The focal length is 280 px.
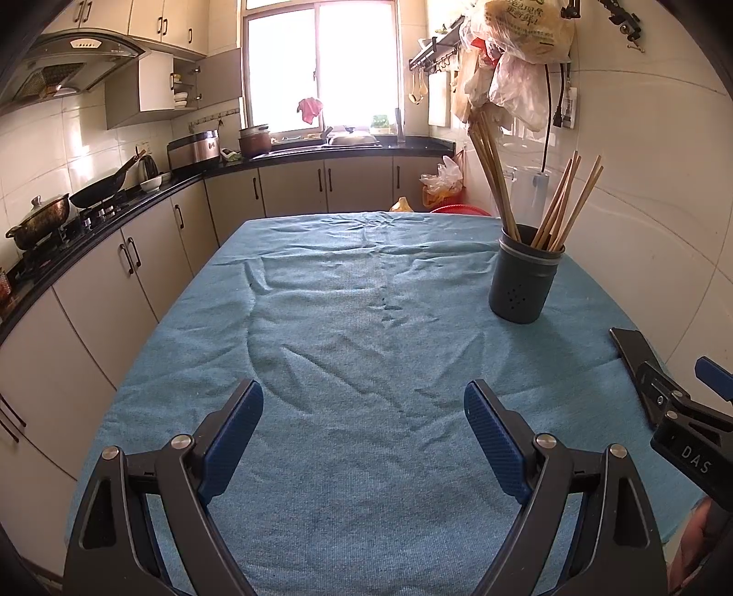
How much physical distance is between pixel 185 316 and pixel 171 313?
3.0cm

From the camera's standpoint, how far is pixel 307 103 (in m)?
1.418

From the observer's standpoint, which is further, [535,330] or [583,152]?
[583,152]

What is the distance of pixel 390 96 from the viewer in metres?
1.606

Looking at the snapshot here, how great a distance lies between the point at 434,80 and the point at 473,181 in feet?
2.698

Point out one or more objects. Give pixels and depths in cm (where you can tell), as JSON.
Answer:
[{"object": "stove", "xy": [99, 209]}, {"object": "bright window", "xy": [321, 64]}, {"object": "range hood", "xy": [69, 57]}, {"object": "black countertop", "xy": [348, 149], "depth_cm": 132.4}]

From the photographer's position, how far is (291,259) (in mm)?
443

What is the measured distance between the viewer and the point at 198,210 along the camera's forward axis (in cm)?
131.7

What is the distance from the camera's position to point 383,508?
15.4 centimetres

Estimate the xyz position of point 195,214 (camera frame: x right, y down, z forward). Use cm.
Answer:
(-92.4, -49.9, 129.1)

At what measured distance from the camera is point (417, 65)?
4.277ft

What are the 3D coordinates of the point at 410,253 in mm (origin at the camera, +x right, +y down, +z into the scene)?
(76, -85, 455)

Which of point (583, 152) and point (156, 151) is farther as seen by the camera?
point (156, 151)

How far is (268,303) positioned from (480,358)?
0.261 meters

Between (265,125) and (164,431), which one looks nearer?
(164,431)

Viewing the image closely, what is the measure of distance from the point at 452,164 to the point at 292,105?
1.328 metres

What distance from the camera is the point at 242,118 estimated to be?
1.575 metres

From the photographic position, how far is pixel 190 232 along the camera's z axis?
4.117 feet
